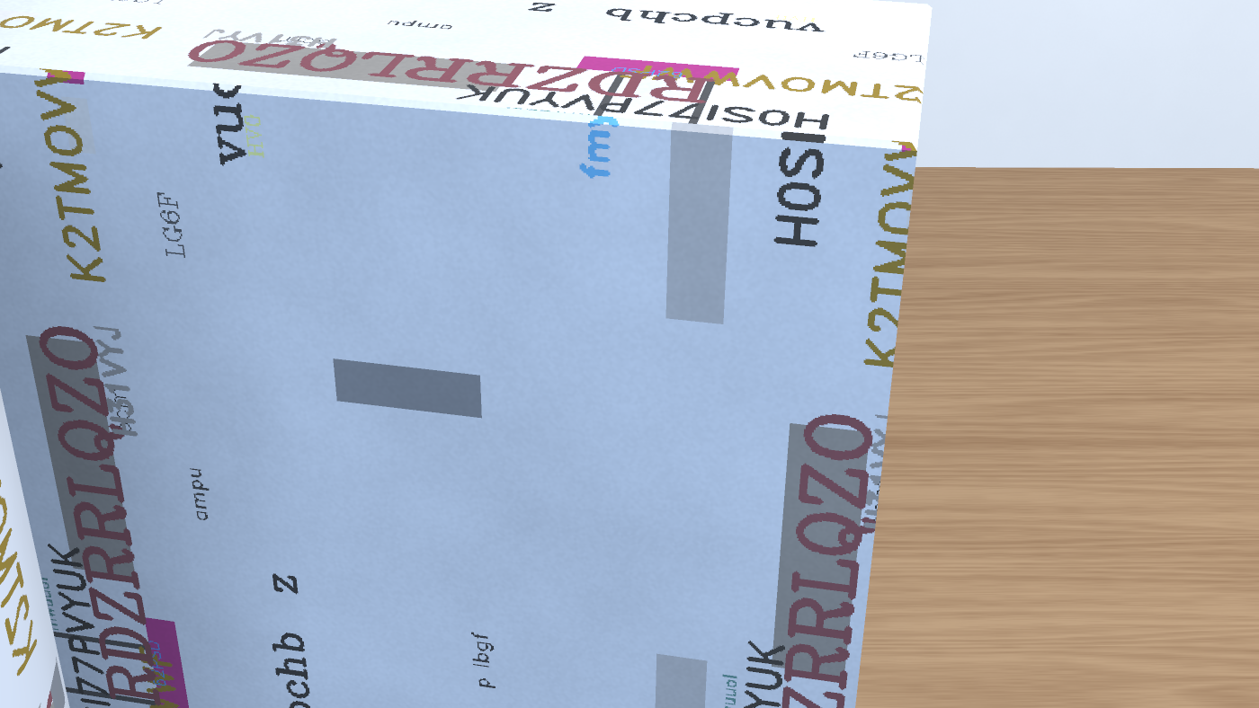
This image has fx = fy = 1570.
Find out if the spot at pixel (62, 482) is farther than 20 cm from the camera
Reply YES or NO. YES.
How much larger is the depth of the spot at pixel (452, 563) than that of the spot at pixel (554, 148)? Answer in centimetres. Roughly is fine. 4 cm.
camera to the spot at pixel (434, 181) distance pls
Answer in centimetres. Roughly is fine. 21 cm.
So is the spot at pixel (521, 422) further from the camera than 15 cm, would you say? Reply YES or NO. YES.
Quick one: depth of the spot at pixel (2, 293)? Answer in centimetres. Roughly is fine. 24 cm.
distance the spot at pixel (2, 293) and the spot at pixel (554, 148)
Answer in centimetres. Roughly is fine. 9 cm.
